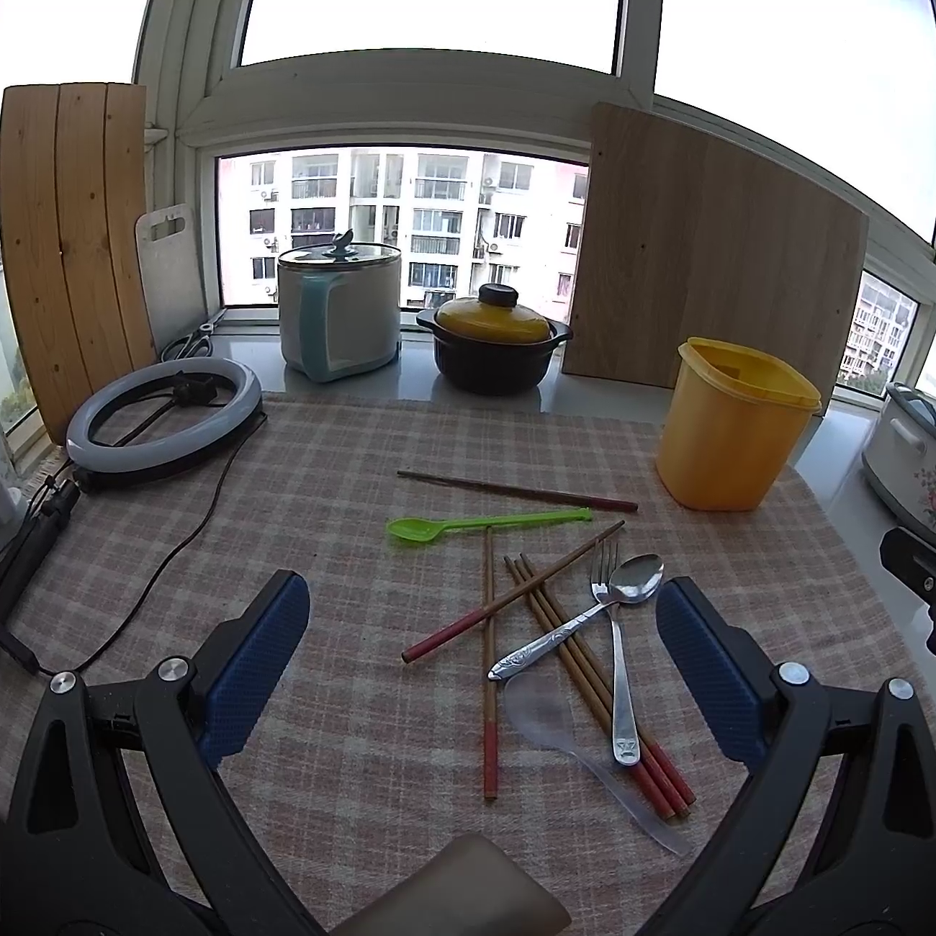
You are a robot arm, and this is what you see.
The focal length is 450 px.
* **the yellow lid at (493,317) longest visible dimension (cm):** 13
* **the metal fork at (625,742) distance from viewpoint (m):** 0.21
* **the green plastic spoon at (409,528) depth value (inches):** 13
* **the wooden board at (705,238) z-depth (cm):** 53
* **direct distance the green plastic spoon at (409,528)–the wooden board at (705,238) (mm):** 573
